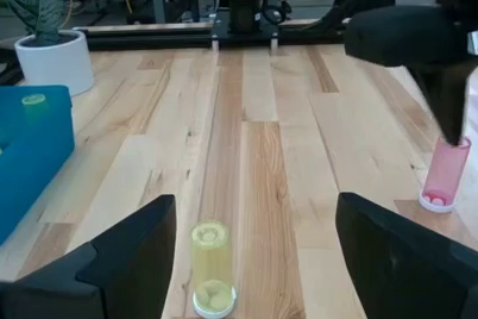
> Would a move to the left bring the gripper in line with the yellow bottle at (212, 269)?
yes
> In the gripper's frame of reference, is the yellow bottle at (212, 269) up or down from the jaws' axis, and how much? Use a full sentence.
The TCP, moving up or down in the end effector's frame to center on the yellow bottle at (212, 269), needs to go 89 mm down.
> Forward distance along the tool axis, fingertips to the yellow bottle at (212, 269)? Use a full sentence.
The approach depth from the fingertips to the yellow bottle at (212, 269) is about 90 mm.
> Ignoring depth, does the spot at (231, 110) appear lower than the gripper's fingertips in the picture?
No.
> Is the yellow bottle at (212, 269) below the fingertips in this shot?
Yes.
